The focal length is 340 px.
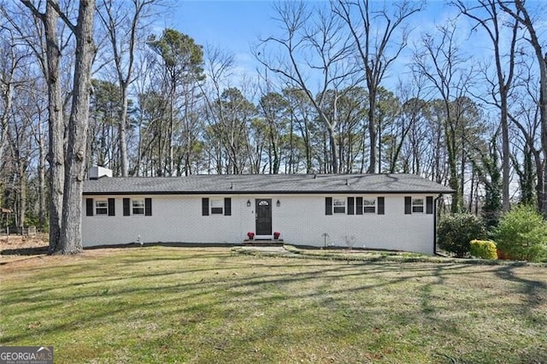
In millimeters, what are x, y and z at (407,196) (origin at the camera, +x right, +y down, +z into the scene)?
(5877, 657, 14953)

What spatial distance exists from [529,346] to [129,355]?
4.31 meters

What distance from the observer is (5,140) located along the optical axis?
23641 millimetres

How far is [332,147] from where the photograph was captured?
24500 millimetres

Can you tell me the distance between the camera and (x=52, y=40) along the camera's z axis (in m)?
11.7

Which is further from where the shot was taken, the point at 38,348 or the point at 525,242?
the point at 525,242

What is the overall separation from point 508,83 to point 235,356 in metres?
21.9

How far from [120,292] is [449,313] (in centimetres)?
525

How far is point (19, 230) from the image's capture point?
2311 cm

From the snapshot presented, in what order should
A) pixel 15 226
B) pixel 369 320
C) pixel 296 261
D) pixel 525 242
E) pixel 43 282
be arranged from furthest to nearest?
pixel 15 226, pixel 525 242, pixel 296 261, pixel 43 282, pixel 369 320

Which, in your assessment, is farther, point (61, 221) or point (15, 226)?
point (15, 226)

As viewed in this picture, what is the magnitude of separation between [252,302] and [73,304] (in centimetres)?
276

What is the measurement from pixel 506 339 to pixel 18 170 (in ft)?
105

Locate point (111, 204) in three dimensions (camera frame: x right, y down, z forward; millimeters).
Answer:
(-7376, 1031, 15500)

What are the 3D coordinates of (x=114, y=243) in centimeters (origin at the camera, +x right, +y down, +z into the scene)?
(-719, 281, 1545)

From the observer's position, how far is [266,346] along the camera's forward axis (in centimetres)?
373

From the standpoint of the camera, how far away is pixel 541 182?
2158 cm

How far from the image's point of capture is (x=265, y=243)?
1452 cm

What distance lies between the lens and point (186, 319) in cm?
453

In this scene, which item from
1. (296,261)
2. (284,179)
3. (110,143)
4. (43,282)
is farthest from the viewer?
(110,143)

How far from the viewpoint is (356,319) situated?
4527 millimetres

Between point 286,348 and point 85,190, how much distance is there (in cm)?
1465
